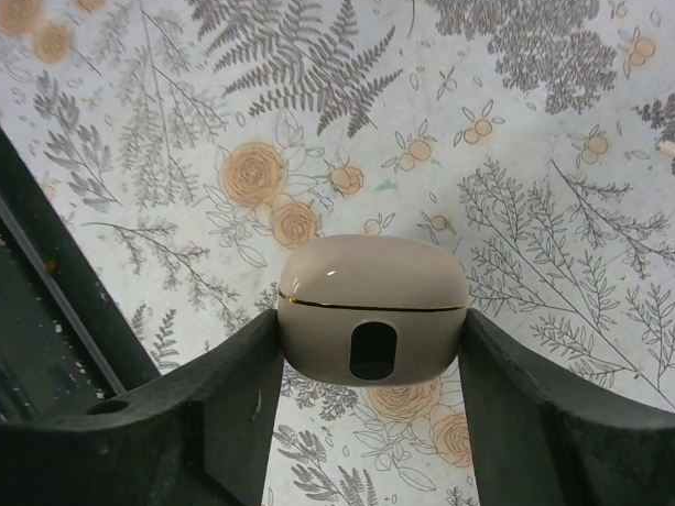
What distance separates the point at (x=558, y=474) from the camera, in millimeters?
64 mm.
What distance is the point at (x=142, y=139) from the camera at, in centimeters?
30.7 cm.
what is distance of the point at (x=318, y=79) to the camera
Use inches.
11.3 in.
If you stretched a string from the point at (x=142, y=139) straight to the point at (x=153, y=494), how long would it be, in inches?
11.1 in.
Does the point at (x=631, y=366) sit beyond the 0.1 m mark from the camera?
Yes.
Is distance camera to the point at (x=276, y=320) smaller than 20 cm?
Yes.
